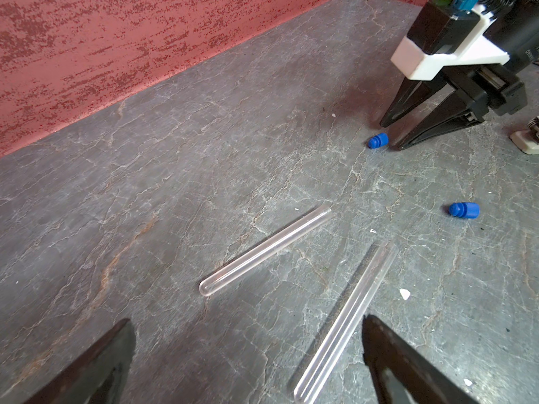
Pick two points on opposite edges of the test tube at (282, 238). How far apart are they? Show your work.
Physical span ≈ 15.7 cm
Opposite edges: (200, 292), (330, 208)
Span in the image = √((330 − 200)² + (292 − 208)²) = 155 px
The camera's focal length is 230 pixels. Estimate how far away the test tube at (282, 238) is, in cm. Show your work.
Distance from the camera = focal length × physical span ÷ span in the image = 230 × 15.7 ÷ 155 = 23.3 cm
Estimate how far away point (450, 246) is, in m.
0.23
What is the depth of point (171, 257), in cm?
23.8
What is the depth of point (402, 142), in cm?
29.1
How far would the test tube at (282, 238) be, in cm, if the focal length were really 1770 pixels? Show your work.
Distance from the camera = focal length × physical span ÷ span in the image = 1770 × 15.7 ÷ 155 = 179.3 cm
